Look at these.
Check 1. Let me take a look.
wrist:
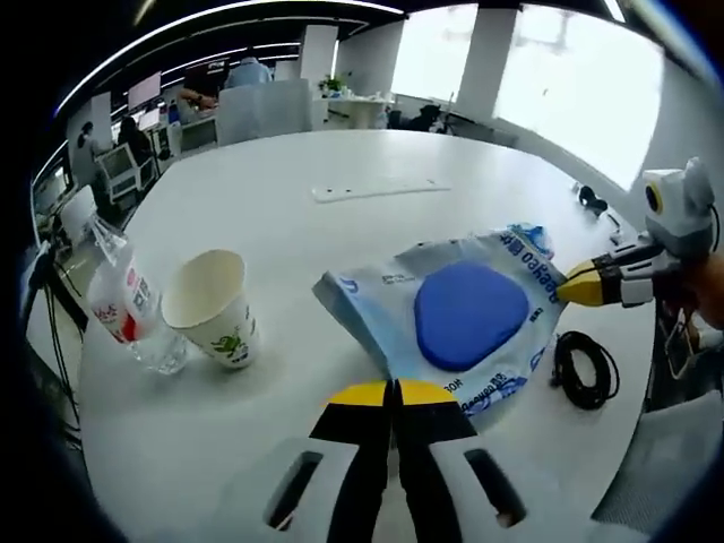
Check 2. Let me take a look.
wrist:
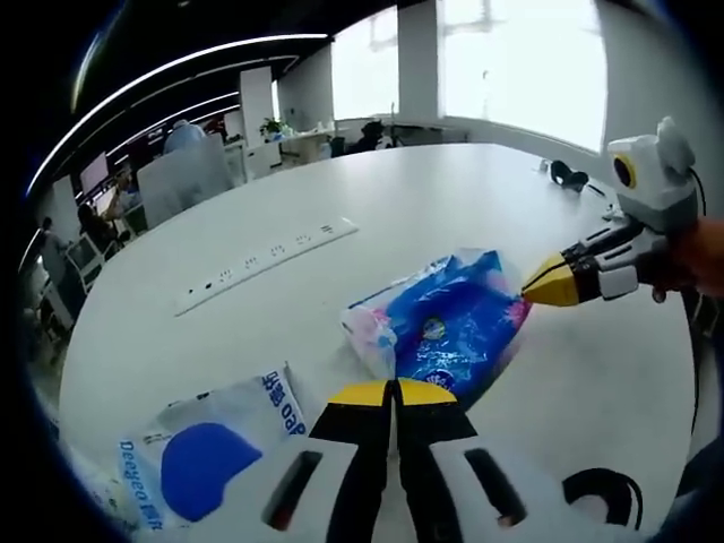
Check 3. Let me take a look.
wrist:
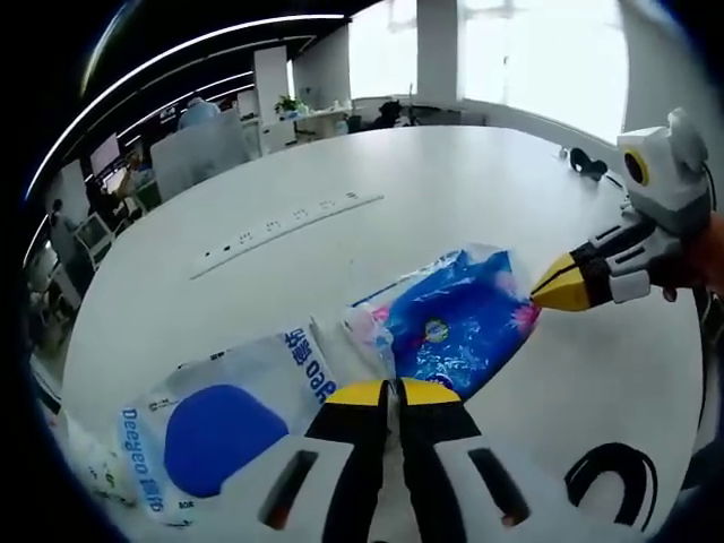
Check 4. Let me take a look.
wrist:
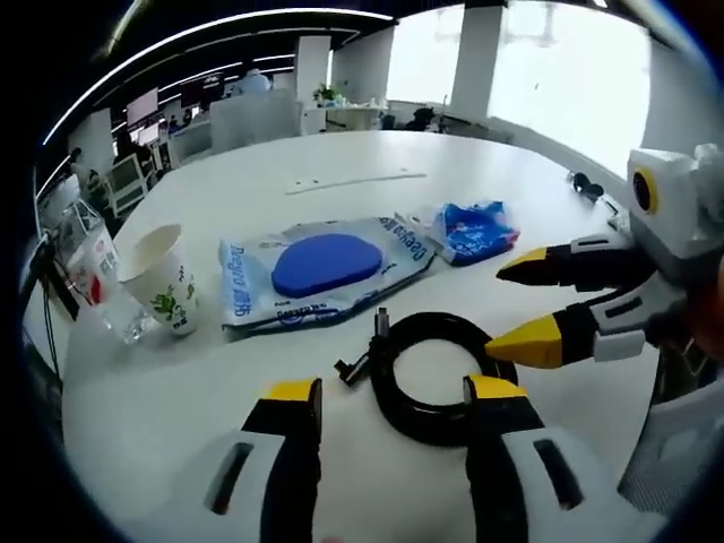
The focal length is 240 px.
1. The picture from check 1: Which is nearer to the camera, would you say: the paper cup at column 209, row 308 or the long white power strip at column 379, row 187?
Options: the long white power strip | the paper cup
the paper cup
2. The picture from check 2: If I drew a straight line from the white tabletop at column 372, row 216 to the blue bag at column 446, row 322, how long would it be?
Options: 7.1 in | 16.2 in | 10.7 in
10.7 in
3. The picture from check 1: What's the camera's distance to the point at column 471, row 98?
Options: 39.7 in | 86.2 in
86.2 in
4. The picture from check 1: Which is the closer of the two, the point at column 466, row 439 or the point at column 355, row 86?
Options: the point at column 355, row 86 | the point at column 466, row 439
the point at column 466, row 439
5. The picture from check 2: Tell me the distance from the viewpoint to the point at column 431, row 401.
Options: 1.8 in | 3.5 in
3.5 in
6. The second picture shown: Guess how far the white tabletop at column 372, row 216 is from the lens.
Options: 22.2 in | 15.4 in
15.4 in
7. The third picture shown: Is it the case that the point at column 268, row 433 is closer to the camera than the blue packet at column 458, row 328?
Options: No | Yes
Yes
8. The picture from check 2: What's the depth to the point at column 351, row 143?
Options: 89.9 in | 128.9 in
89.9 in
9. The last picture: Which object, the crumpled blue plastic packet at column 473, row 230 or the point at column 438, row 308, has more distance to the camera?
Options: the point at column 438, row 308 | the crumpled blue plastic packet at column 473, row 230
the crumpled blue plastic packet at column 473, row 230
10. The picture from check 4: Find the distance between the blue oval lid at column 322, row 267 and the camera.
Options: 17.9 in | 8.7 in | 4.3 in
8.7 in
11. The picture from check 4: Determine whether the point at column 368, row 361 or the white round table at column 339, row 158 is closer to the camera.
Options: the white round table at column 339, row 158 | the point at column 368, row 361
the point at column 368, row 361
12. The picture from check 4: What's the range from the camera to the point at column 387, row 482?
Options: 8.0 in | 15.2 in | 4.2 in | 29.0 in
4.2 in
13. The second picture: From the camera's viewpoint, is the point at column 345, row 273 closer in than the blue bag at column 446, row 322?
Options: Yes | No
No
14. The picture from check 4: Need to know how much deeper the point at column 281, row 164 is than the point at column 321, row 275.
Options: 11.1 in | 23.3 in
11.1 in
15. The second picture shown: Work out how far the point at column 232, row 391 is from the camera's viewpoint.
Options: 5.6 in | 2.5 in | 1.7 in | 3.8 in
5.6 in
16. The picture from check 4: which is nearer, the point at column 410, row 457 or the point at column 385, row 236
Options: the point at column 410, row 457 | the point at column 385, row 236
the point at column 410, row 457
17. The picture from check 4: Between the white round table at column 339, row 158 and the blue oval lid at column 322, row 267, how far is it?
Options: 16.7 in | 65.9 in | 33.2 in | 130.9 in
16.7 in
